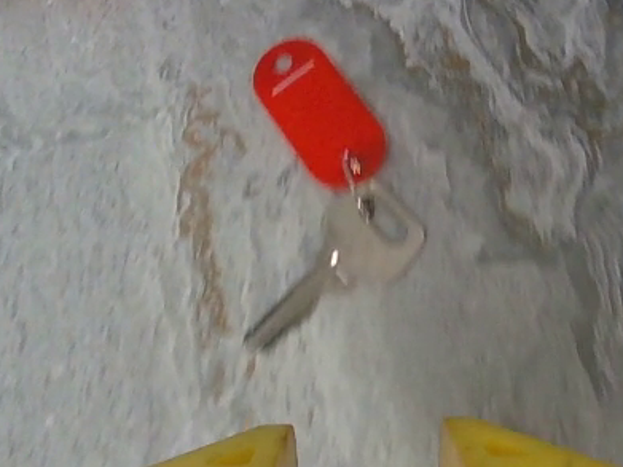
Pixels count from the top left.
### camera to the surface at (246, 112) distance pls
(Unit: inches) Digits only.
6.9

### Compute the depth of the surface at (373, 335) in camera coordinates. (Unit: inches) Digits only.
5.9

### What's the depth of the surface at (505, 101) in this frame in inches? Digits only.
6.0

